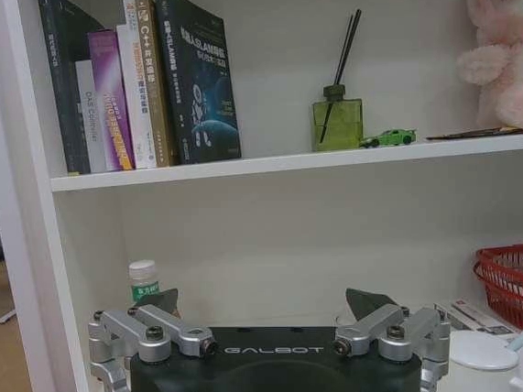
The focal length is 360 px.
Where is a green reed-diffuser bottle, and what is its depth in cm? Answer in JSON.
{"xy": [337, 123], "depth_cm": 66.4}
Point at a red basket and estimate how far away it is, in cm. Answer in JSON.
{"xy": [506, 269], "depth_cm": 62.2}
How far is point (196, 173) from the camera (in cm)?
42.9
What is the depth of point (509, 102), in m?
0.554
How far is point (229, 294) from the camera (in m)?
0.760
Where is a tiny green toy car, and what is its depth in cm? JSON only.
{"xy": [400, 136], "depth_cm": 46.9}
